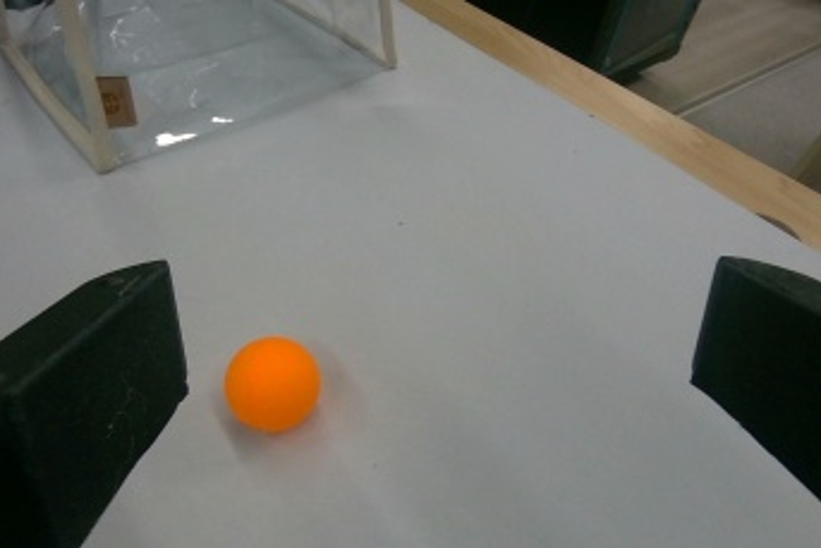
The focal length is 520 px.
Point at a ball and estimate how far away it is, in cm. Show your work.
Pixel: (271, 384)
Edge pixels: (225, 372), (320, 396)
Size in pixels = √((320 - 225)² + (396 - 372)²) = 98 px
True size ≈ 4.0 cm
Depth = focal length × true size / size in pixels = 520 × 4.0 / 98 = 21.2 cm
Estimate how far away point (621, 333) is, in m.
0.28
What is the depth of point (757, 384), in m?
0.08
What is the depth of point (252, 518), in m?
0.21
